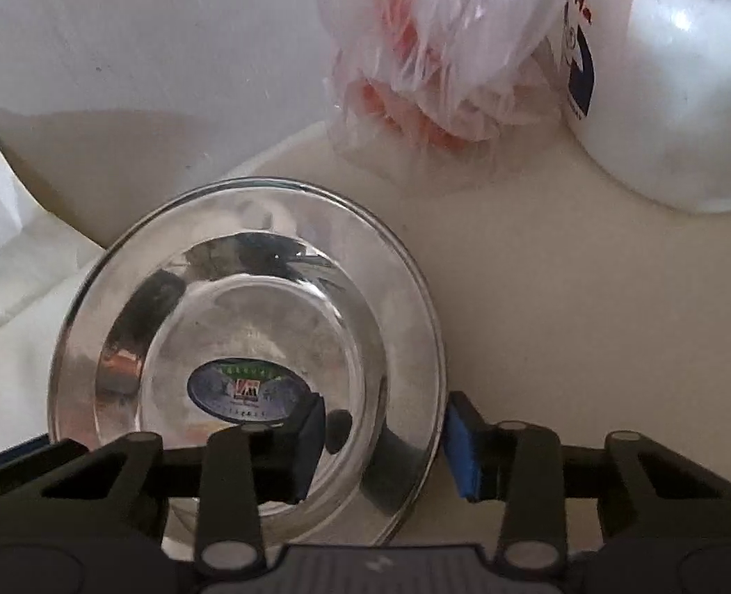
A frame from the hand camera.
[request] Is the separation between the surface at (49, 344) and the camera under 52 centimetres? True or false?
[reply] true
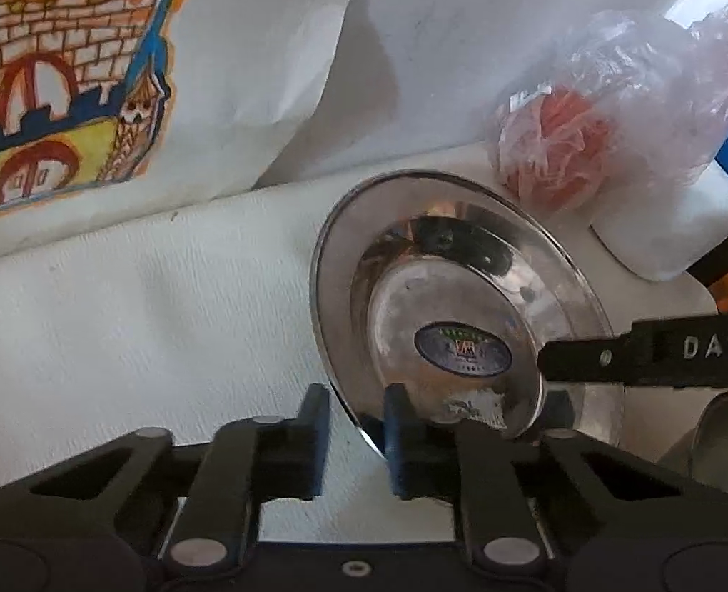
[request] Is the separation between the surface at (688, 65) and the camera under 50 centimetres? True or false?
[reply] true
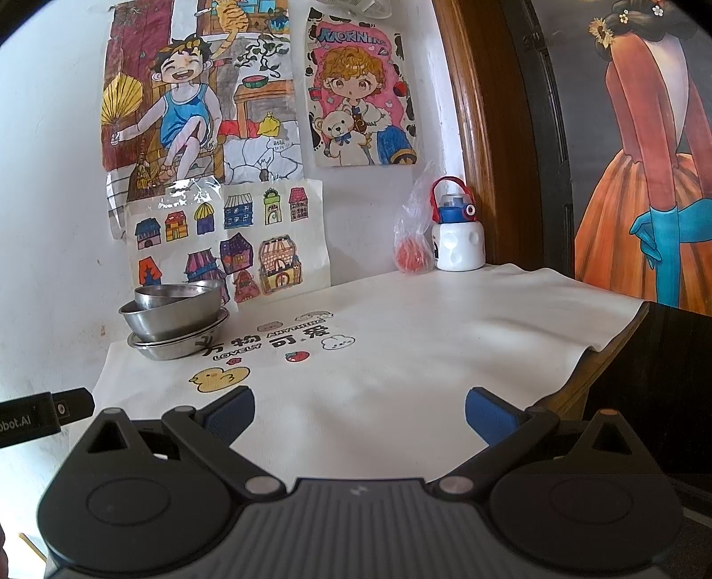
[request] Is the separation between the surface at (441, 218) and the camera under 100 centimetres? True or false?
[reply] true
